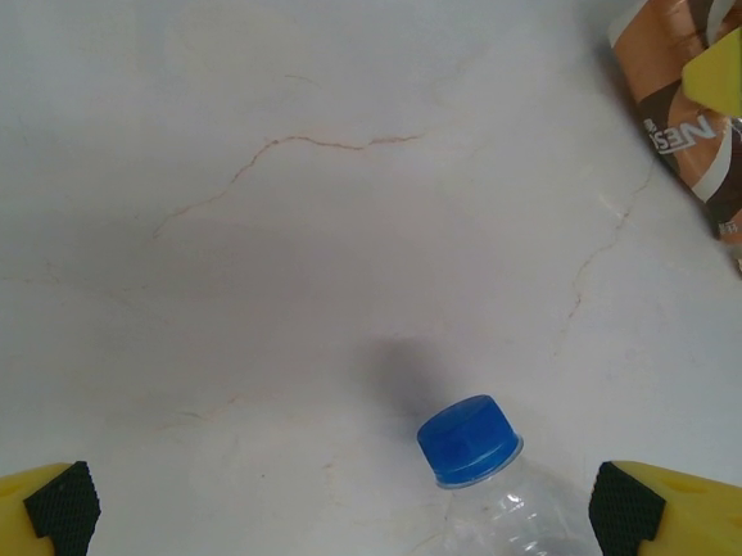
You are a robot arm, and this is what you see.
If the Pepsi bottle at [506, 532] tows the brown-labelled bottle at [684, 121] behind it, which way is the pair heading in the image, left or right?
left
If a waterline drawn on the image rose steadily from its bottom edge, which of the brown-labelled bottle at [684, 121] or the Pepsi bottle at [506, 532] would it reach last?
the brown-labelled bottle
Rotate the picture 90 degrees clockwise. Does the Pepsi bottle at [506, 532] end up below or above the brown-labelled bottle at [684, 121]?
above
